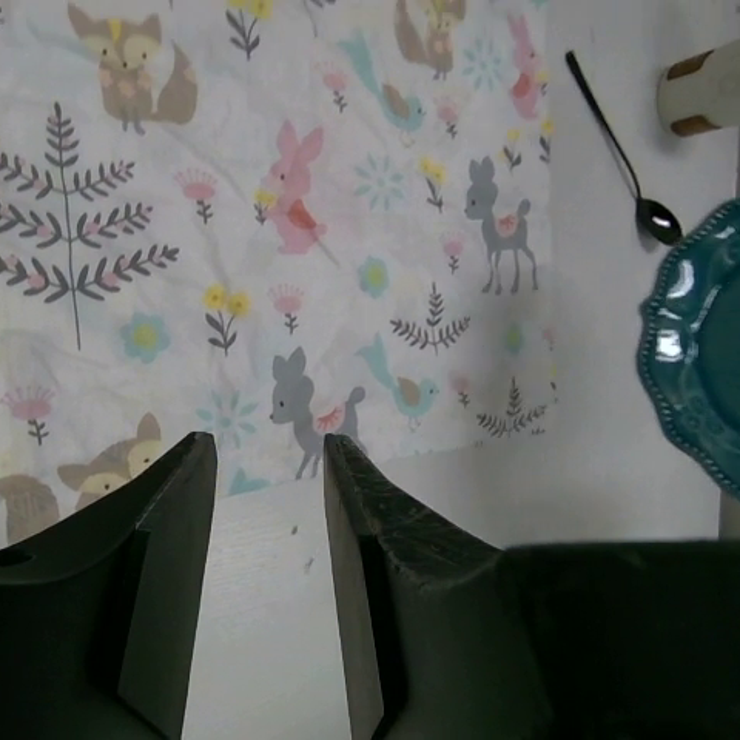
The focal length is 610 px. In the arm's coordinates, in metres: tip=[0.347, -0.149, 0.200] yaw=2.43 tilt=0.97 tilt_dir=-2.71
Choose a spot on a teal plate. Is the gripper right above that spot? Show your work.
Teal plate: at (708, 350)
Spot straight below the gripper: (92, 400)
Gap right in the picture ≈ 0.325 m
Gap up in the picture ≈ 0.023 m
Picture right, in the arm's axes = (cos(yaw), sin(yaw)) = (cos(2.43), sin(2.43)) = (-0.757, 0.653)
Picture up, in the arm's axes = (-sin(yaw), cos(yaw)) = (-0.653, -0.757)
Move = gap right × picture right + gap up × picture up = 0.325 × (-0.757, 0.653) + 0.023 × (-0.653, -0.757) = (-0.261, 0.195) m
New position = tip + move = (0.347, -0.149) + (-0.261, 0.195) = (0.086, 0.046) m
Distance to move = √((-0.261)² + 0.195²) = 0.326 m
Lined up (within 0.02 m)? 0.326 ≥ 0.02, so no
